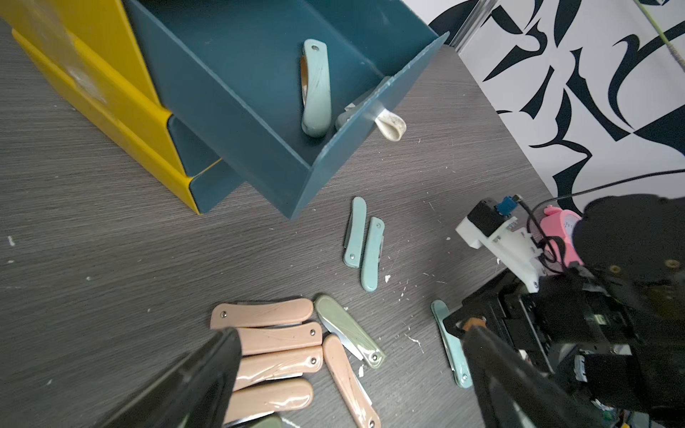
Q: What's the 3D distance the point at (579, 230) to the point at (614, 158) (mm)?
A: I'd say 576 millimetres.
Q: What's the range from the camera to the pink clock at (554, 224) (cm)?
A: Estimated at 48.7 centimetres.
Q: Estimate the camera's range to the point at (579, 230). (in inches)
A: Approximately 6.5 inches.
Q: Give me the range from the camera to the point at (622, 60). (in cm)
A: Depth: 49.2 centimetres.
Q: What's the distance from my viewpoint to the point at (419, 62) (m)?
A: Depth: 0.168 metres.
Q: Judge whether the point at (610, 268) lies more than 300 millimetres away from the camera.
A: no
